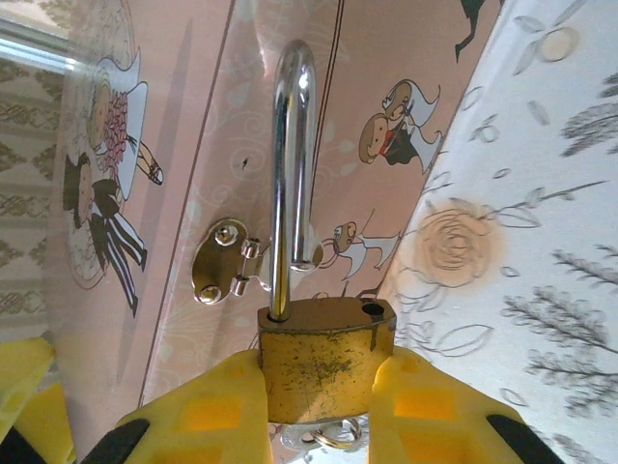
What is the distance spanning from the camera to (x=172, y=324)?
103 mm

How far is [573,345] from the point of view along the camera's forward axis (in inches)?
3.94

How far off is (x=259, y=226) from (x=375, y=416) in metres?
0.053

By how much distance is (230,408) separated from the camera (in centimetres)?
6.8

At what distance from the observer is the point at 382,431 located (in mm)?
64

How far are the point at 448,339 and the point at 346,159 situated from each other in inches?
2.75

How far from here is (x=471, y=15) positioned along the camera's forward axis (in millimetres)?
111

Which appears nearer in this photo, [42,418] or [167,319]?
[167,319]

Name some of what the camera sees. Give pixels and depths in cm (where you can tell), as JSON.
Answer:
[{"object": "shackle", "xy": [293, 164], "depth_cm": 7.5}, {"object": "hasp", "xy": [220, 261], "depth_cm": 9.9}, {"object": "small ring", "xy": [333, 440]}, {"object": "padlock", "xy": [323, 333], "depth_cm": 8.2}]

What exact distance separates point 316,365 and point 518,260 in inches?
2.73

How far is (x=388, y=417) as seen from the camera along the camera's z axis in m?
0.064

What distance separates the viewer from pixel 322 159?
0.344ft

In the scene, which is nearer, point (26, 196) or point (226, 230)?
point (226, 230)

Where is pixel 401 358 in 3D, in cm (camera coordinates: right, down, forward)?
(2.0, 2.9, 8.6)

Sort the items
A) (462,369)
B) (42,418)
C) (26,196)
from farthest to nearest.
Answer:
(26,196) → (42,418) → (462,369)

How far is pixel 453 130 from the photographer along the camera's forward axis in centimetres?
12.7

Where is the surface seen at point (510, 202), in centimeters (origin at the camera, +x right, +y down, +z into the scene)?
(6.0, -0.9, 11.3)

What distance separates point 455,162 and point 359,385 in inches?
3.15
